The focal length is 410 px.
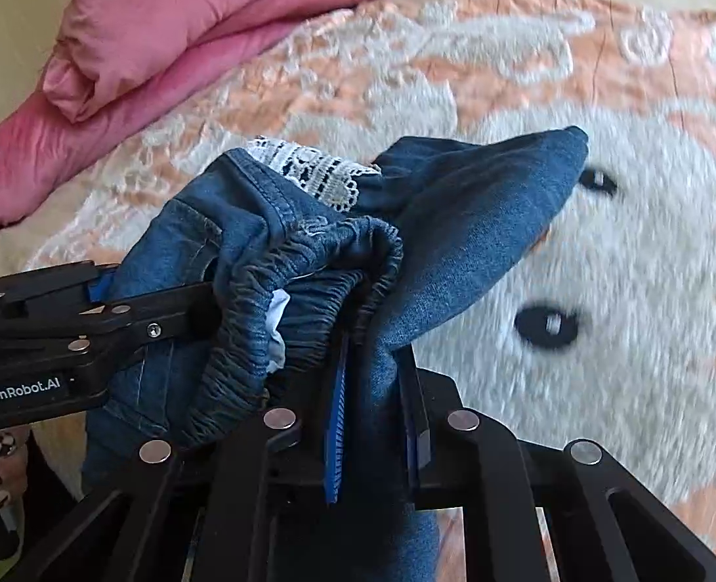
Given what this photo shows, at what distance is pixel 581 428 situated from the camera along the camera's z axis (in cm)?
14.1

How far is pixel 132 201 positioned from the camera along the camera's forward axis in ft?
1.28

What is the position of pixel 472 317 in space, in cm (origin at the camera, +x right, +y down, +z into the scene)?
(5.5, 1.3, 18.8)

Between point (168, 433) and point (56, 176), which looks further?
point (56, 176)

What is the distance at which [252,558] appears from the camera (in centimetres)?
4.7

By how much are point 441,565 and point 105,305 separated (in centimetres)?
15.5

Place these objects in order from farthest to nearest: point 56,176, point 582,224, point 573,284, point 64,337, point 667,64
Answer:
point 56,176 > point 667,64 > point 582,224 > point 573,284 > point 64,337

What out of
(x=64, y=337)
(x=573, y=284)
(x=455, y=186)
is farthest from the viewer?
(x=573, y=284)

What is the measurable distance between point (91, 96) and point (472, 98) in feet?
1.75

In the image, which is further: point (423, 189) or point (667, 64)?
point (667, 64)

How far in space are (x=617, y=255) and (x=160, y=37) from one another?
0.58 metres

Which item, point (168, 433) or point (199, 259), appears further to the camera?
point (199, 259)

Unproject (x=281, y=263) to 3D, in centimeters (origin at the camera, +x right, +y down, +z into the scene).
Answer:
(-2.3, -0.8, 11.7)

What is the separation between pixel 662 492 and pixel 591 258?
0.402 feet

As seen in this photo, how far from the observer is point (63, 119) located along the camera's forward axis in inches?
18.66

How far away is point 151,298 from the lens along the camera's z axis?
5.03 inches

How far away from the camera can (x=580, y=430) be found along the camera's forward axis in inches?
5.55

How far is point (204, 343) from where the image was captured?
13.8 centimetres

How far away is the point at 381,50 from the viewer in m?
0.42

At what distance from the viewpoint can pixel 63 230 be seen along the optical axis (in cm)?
42.3

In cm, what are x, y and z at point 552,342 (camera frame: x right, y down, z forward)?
(8.7, 2.5, 16.6)

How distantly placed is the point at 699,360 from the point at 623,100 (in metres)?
0.23

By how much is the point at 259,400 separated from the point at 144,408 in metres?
0.05
